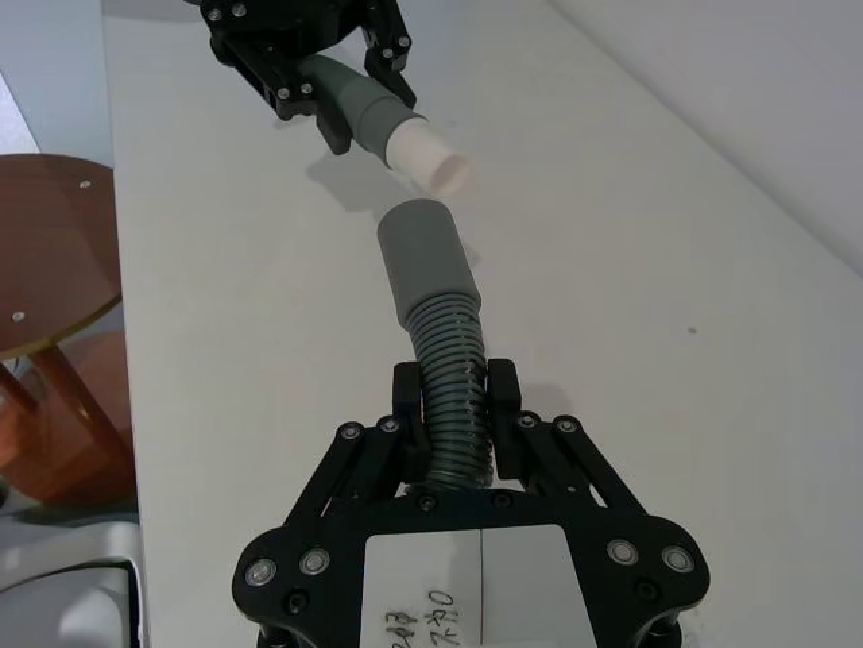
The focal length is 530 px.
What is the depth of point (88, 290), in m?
0.69
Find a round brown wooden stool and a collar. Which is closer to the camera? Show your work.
Round brown wooden stool: pixel (47, 249), depth ≈ 72.3 cm
Collar: pixel (421, 258), depth ≈ 17.7 cm
Compare the depths: 17.7 < 72.3
Closer: collar
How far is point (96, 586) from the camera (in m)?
0.66
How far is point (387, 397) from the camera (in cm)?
28.7
